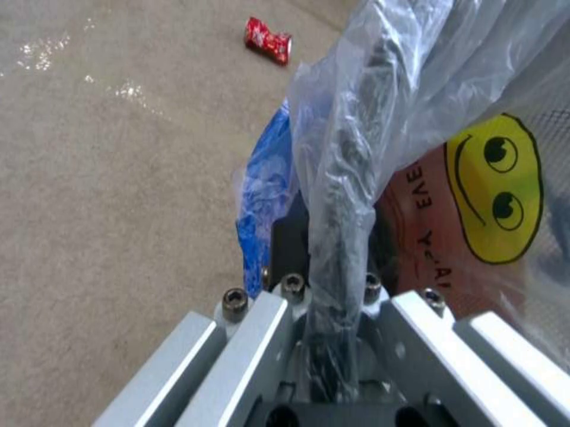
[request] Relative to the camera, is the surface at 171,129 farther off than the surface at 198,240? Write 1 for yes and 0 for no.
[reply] 1
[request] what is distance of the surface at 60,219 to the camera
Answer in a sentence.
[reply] The surface at 60,219 sits 15.5 inches from the camera.
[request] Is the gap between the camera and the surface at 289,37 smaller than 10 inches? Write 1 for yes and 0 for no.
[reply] 0
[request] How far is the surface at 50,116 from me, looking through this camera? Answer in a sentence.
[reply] The surface at 50,116 has a depth from the camera of 18.1 inches.
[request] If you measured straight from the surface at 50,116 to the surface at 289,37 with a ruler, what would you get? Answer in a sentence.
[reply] The estimated distance from the surface at 289,37 to the surface at 50,116 is 21.2 inches.
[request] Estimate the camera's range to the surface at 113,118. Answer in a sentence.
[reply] Relative to the camera, the surface at 113,118 sits at a depth of 19.8 inches.
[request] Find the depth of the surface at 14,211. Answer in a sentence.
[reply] The estimated depth of the surface at 14,211 from the camera is 14.8 inches.
